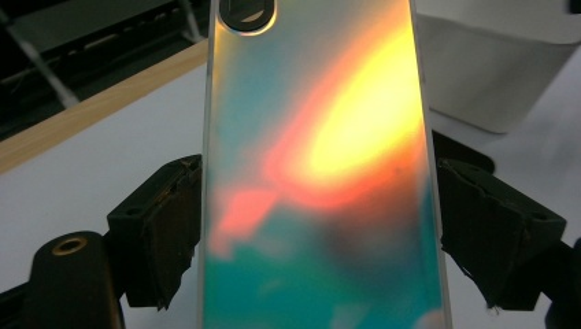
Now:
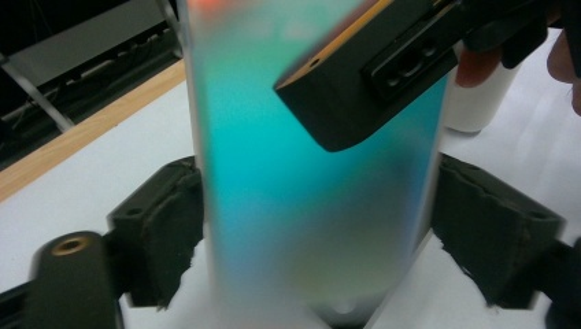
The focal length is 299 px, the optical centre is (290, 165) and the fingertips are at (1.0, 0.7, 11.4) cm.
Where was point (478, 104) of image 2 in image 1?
[509, 106]
